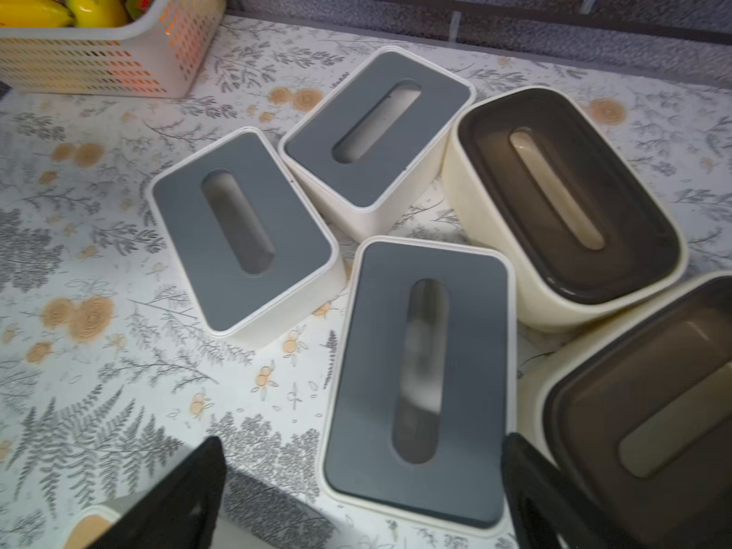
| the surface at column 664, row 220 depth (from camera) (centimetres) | 23.4 |
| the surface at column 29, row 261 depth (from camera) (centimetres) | 34.1 |
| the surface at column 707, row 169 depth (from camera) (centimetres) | 33.0 |
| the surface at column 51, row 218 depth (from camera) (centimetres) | 36.2 |
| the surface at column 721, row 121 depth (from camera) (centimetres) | 35.2 |
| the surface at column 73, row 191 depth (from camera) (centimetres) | 37.5 |
